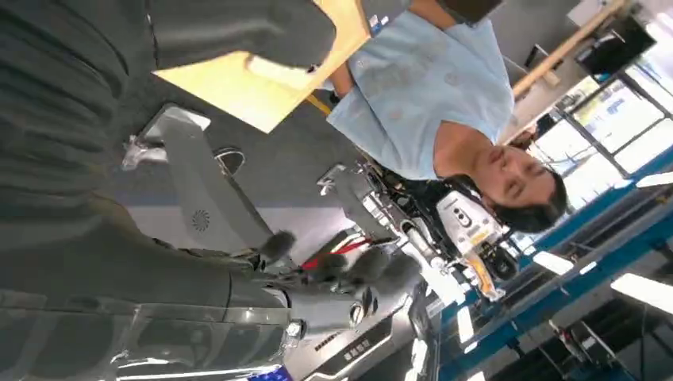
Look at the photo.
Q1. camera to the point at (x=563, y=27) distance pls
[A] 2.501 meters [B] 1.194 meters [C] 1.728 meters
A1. A

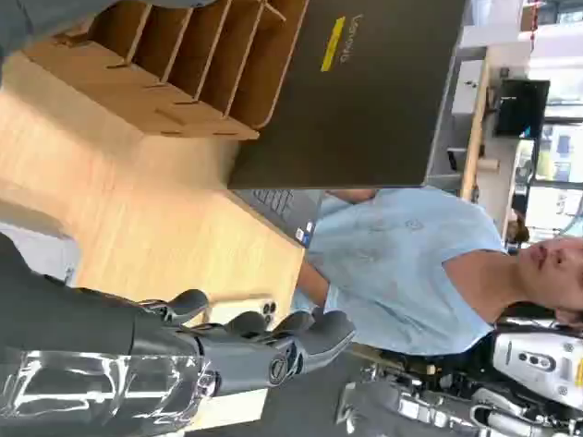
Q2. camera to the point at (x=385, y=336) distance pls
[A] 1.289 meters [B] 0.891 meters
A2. B

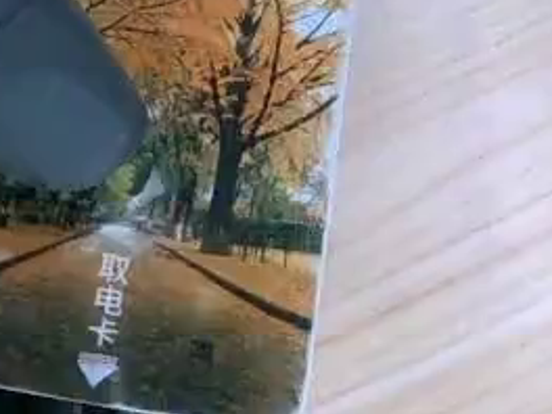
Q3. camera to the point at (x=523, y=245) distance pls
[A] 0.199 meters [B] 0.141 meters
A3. A

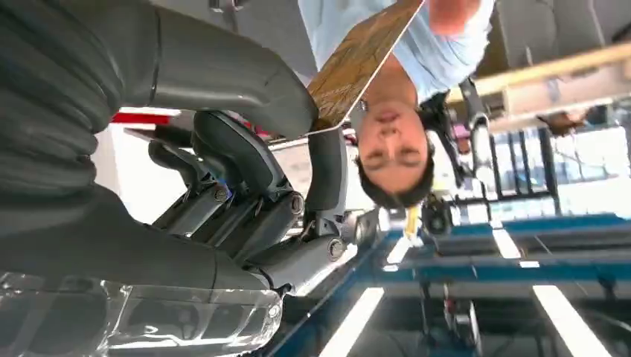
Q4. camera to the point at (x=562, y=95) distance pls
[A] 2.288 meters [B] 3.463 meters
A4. A

